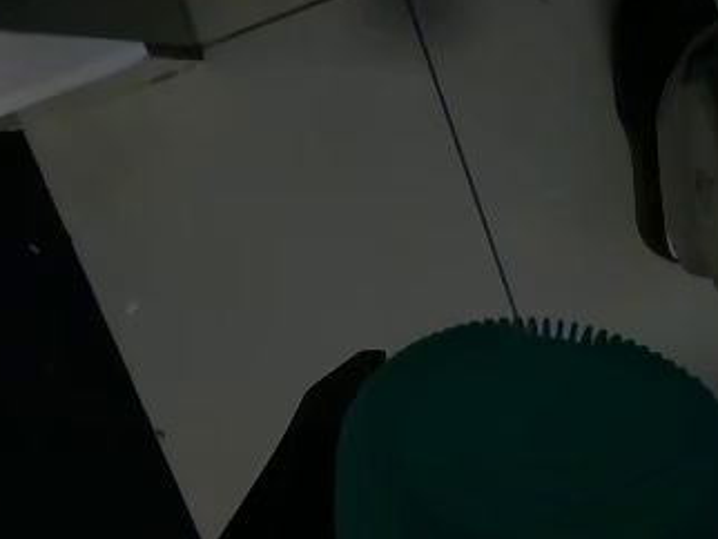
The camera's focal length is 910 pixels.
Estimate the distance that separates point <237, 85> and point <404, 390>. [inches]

23.5 in

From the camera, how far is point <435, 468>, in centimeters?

6.8 cm

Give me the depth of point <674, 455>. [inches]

2.6 in

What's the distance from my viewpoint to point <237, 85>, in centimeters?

64.6 cm

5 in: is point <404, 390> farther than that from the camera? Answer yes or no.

no

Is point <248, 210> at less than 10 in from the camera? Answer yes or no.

no

